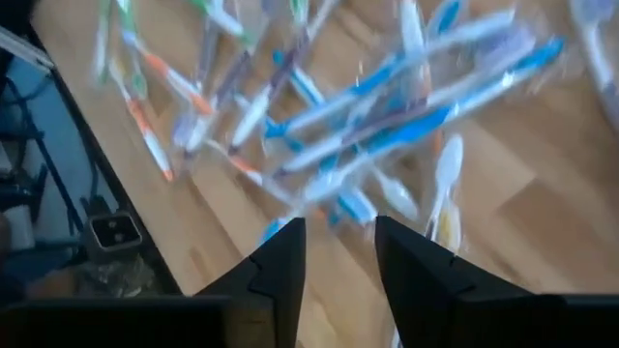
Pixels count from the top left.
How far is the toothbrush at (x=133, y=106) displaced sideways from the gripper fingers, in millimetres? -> 220 left
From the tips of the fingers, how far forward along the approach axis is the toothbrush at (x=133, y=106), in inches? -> 10.4
